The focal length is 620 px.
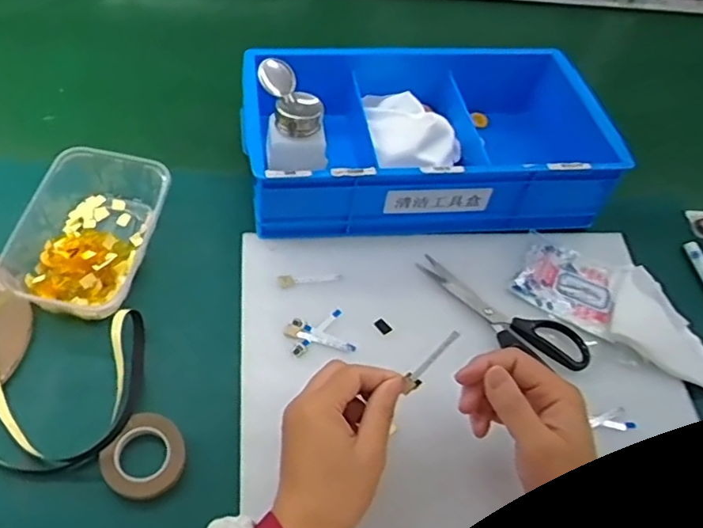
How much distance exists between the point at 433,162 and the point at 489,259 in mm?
106

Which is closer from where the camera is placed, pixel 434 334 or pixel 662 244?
pixel 434 334

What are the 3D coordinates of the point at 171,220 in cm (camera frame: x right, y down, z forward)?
(-17.3, -4.2, 57.6)

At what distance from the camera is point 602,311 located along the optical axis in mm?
564

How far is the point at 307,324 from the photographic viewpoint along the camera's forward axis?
537mm

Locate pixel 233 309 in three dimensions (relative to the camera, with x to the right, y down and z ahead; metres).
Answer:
(-0.106, 0.040, 0.542)

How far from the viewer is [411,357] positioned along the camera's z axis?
1.740 feet

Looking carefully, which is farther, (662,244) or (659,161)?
(659,161)

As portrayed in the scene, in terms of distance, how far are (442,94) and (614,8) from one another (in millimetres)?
305

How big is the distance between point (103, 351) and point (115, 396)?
43 millimetres

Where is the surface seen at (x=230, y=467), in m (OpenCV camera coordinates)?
(-0.092, 0.154, 0.461)

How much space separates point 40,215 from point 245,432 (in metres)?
0.28

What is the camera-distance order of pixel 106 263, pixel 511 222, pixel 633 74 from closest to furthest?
pixel 106 263 → pixel 511 222 → pixel 633 74

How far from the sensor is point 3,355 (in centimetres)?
48.4

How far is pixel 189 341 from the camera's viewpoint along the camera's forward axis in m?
0.52

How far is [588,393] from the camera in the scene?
0.53m

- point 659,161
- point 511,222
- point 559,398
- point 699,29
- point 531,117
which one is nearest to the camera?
point 559,398

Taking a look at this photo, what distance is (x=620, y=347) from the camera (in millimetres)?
548

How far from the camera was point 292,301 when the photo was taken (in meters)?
0.55

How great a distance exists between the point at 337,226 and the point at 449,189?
0.352 ft

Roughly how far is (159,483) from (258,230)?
0.790 ft

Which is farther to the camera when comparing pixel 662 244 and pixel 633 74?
pixel 633 74

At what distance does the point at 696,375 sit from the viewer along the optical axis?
0.54 metres
